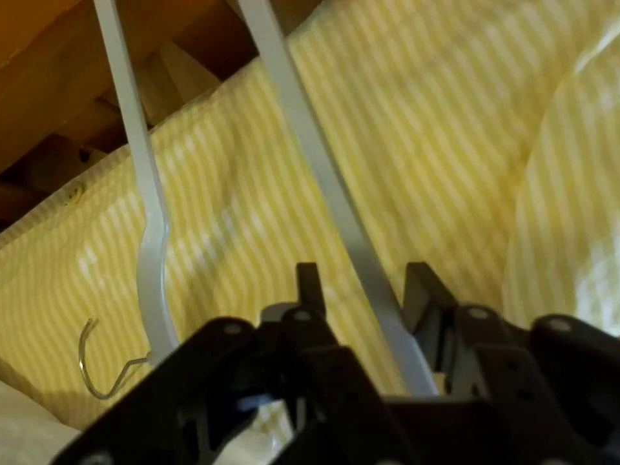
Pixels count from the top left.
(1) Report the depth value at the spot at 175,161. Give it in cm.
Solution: 28.3
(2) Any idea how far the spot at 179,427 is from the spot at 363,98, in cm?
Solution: 19.6
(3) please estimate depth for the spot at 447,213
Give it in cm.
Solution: 22.3
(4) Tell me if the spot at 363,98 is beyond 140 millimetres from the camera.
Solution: yep
